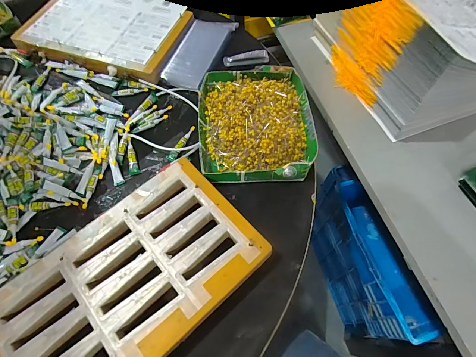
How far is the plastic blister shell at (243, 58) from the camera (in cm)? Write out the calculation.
Edge pixels: (222, 62), (268, 56)
Physical size ≈ 11.1 cm
Size in the image = √((268 − 222)² + (62 − 56)²) = 46 px
Focal length ≈ 290 px
Depth = focal length × physical size ÷ size in the image = 290 × 11.1 ÷ 46 = 70.0 cm
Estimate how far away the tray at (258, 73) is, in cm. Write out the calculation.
Edge pixels: (198, 125), (314, 125)
Physical size ≈ 23.3 cm
Size in the image = 314 − 198 = 116 px
Depth = focal length × physical size ÷ size in the image = 290 × 23.3 ÷ 116 = 58.2 cm
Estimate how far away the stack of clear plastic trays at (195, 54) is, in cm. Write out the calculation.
Edge pixels: (217, 22), (175, 86)
Physical size ≈ 18.5 cm
Size in the image = √((217 − 175)² + (86 − 22)²) = 77 px
Depth = focal length × physical size ÷ size in the image = 290 × 18.5 ÷ 77 = 69.7 cm
